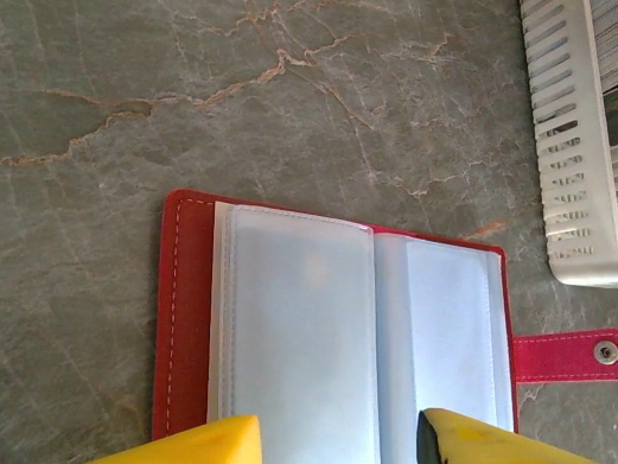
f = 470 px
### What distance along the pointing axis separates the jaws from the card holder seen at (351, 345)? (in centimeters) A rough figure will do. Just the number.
5

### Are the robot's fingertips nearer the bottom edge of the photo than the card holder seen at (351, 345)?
yes

